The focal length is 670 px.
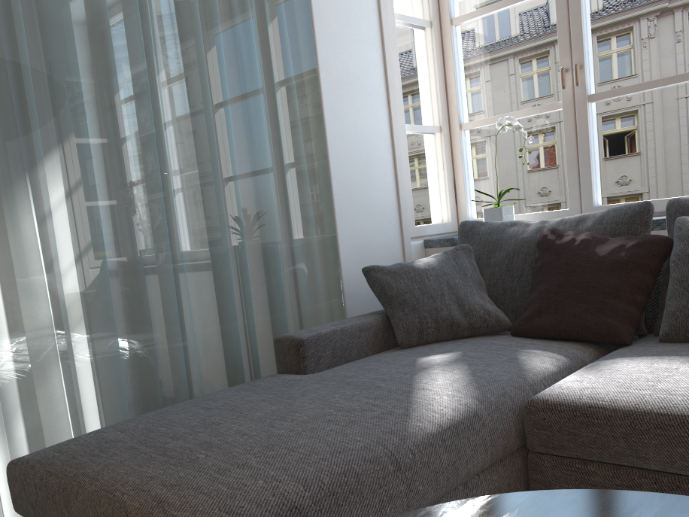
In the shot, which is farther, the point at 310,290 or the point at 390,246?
the point at 390,246

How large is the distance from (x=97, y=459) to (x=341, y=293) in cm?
154

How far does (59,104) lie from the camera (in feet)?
6.89

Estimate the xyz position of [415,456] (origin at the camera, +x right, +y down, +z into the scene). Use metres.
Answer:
(0.16, 0.44, 1.46)

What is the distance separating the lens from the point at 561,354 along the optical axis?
2.13m

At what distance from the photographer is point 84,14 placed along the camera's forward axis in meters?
2.18

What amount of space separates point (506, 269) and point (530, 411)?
1002mm

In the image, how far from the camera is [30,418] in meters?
1.96

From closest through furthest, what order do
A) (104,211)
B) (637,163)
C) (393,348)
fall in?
(104,211)
(393,348)
(637,163)

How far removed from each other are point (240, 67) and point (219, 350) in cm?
108

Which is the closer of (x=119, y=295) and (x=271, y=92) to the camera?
(x=119, y=295)

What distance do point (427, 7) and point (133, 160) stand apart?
20.5 m

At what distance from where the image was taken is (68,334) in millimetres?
2063

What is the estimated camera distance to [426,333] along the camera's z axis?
2.49 metres

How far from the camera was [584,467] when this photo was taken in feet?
5.42

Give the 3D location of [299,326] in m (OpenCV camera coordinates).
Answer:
(-0.19, 0.29, 2.77)

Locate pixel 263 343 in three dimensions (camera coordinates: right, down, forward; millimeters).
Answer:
(-321, 337, 2621)

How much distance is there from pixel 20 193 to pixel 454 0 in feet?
132

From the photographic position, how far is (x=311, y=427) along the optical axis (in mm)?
1579

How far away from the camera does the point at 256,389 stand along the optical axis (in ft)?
6.79

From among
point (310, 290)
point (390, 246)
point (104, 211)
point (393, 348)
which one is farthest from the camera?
point (390, 246)

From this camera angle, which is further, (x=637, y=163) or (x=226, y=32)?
(x=637, y=163)

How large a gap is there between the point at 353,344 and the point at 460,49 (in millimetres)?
39462
